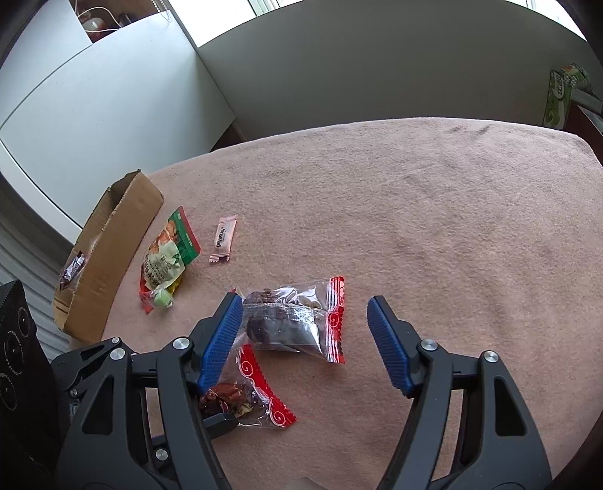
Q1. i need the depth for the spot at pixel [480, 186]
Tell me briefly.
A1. The depth of the spot at pixel [480, 186] is 14 cm.

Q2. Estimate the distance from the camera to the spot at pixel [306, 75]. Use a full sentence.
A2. The spot at pixel [306, 75] lies at roughly 56 cm from the camera.

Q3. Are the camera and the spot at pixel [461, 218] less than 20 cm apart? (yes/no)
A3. Yes

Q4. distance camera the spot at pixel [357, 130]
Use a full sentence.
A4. The image puts the spot at pixel [357, 130] at a depth of 23 cm.

